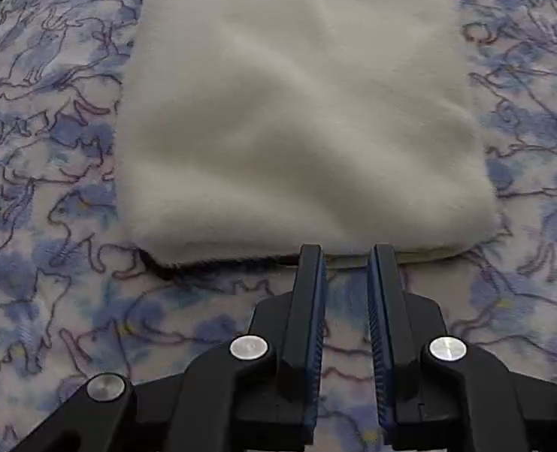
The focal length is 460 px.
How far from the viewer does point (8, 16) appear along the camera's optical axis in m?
0.540

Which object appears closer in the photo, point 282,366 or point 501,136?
point 282,366

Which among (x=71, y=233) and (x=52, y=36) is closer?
(x=71, y=233)

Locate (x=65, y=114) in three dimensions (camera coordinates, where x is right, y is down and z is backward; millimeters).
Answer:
(-229, -108, -445)

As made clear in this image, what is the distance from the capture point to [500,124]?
0.409 metres

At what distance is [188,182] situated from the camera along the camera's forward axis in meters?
0.306

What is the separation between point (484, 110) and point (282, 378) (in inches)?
16.41

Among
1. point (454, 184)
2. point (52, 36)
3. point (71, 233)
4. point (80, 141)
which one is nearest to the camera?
point (454, 184)

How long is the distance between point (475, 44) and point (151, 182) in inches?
15.58

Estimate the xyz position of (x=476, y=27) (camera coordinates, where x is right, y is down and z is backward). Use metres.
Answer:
(0.233, -0.231, -0.475)

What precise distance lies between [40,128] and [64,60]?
0.338 feet

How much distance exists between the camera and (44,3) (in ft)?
1.788

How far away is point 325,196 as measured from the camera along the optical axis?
0.311m

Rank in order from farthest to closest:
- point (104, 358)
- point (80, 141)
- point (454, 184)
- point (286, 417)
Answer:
point (80, 141)
point (104, 358)
point (454, 184)
point (286, 417)

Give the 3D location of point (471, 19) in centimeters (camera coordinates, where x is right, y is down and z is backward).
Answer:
(23.0, -24.4, -48.0)

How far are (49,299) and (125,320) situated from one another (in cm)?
7.5

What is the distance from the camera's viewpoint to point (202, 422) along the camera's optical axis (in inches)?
2.79

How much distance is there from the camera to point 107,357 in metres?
0.327

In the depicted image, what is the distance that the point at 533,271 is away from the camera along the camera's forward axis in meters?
0.338

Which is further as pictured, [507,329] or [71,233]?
[71,233]

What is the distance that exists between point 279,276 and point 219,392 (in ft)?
0.936

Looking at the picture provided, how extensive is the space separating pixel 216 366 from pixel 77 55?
0.515 meters

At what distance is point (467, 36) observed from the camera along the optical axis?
1.554 feet
